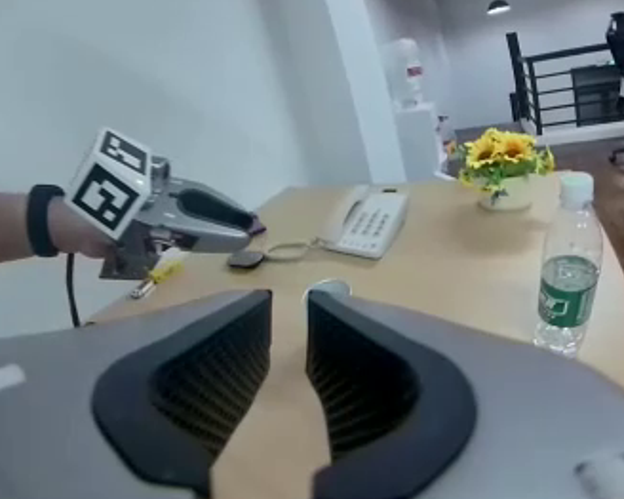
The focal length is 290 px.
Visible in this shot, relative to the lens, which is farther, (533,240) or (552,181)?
(552,181)

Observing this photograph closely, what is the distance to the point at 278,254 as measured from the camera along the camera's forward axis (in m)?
0.729

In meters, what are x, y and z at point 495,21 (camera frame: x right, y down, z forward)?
(3.449, -3.743, 3.580)

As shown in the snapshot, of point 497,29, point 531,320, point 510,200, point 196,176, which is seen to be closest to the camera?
point 531,320

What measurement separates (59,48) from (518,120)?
18.267ft

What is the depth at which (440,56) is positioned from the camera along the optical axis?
13.203ft

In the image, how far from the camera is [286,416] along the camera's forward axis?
1.224 feet

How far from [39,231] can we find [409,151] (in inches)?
74.69

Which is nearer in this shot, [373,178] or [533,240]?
[533,240]

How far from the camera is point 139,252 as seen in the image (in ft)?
0.909

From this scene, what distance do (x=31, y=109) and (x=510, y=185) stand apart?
42.42 inches

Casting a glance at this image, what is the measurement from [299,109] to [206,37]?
0.552m

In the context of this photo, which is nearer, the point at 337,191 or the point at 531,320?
the point at 531,320

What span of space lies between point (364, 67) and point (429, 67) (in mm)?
3111

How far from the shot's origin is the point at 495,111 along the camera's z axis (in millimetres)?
4416

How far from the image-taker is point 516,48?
262.7cm

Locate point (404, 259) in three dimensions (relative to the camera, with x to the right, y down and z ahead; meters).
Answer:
(0.185, 0.026, 0.586)

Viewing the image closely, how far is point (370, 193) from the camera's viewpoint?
0.734m

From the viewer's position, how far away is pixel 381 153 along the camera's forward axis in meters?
1.391

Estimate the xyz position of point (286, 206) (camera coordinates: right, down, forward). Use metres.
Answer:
(-0.090, -0.148, 1.008)

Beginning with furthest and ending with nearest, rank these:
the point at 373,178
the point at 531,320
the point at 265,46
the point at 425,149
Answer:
the point at 425,149, the point at 373,178, the point at 265,46, the point at 531,320

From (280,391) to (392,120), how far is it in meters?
1.524

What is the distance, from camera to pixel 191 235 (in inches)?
11.02
